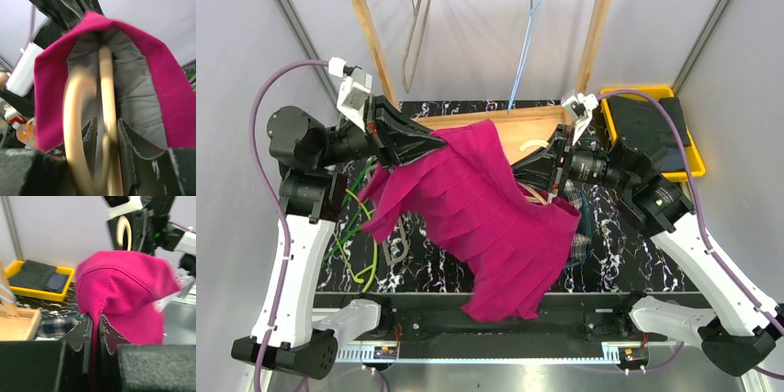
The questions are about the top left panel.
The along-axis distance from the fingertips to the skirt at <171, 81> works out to 3.1 centimetres.
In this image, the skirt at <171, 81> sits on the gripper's right.
